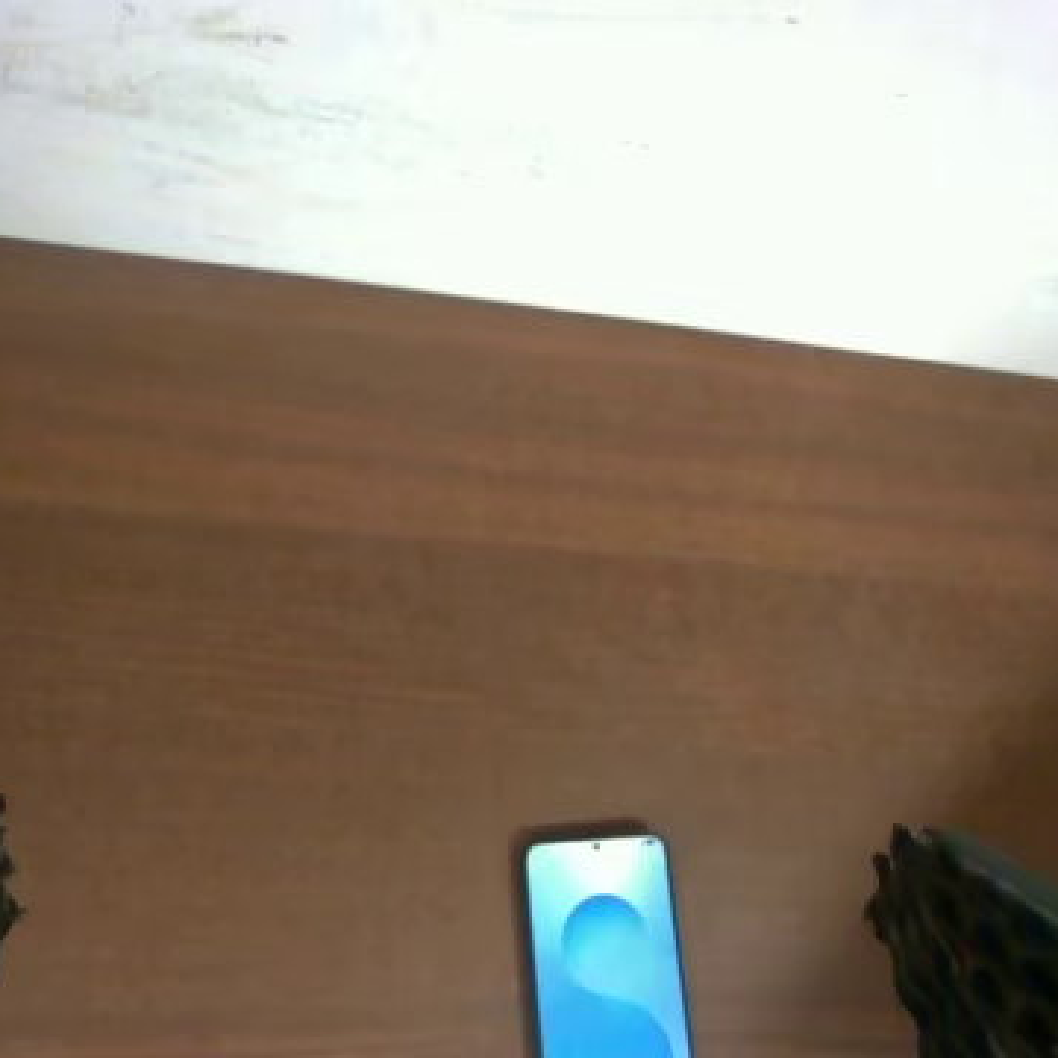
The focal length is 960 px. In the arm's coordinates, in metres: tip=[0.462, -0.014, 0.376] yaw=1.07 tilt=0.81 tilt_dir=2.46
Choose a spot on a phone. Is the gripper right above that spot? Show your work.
Phone: pixel (601, 906)
Where the gripper would land: (302, 867)
Gap right in the picture: about 0.146 m
Gap up in the picture: about -0.017 m
Picture right, in the arm's axes = (cos(yaw), sin(yaw)) = (cos(1.07), sin(1.07)) = (0.480, 0.877)
Picture up, in the arm's axes = (-sin(yaw), cos(yaw)) = (-0.877, 0.480)
Move = gap right * picture right + gap up * picture up = 0.146 * (0.480, 0.877) + (-0.017) * (-0.877, 0.480) = (0.085, 0.120) m
Goal = tip + move = (0.462, -0.014) + (0.085, 0.120) = (0.547, 0.106) m
Distance to move = sqrt(0.085^2 + 0.120^2) = 0.147 m
Lined up (within 0.02 m)? 0.147 >= 0.02, so no
